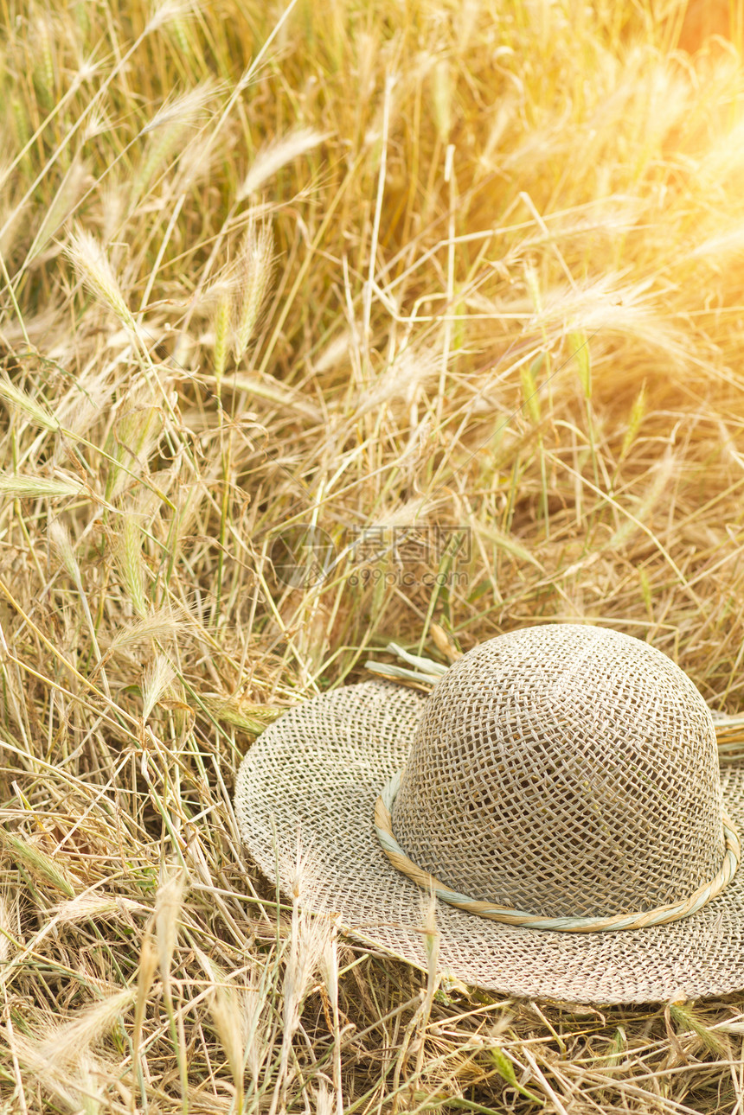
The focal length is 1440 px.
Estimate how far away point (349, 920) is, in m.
0.780
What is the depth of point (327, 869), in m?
0.817
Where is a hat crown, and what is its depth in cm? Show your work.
Pixel: (565, 776)
Opposite edges: (408, 763), (721, 792)
Size in the image = √((721 − 408)² + (792 − 763)²) = 314 px
Real size ≈ 17.5 cm
Distance = focal length × real size / size in the image = 1440 × 17.5 / 314 = 80.3 cm
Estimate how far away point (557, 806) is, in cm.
78.6
